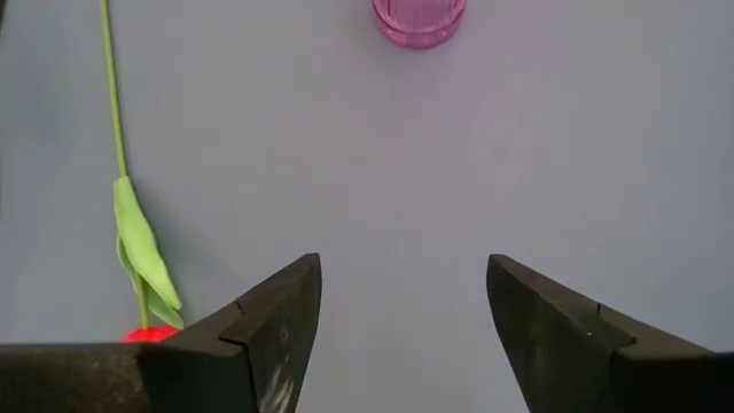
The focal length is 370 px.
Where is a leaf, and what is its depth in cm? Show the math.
Position in the image: (133, 228)
Opposite edges: (126, 252), (155, 241)
Size in the image = sqrt((155 - 126)^2 + (252 - 241)^2) = 31 px
True size ≈ 1.8 cm
Distance from the camera = focal length * true size / size in the image = 370 * 1.8 / 31 = 21.5 cm
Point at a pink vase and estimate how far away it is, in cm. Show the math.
Position in the image: (416, 22)
Opposite edges: (377, 24), (459, 24)
Size in the image = 459 - 377 = 82 px
True size ≈ 5.4 cm
Distance from the camera = focal length * true size / size in the image = 370 * 5.4 / 82 = 24.4 cm
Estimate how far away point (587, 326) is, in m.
0.065
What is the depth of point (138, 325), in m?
0.238
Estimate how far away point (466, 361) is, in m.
0.223
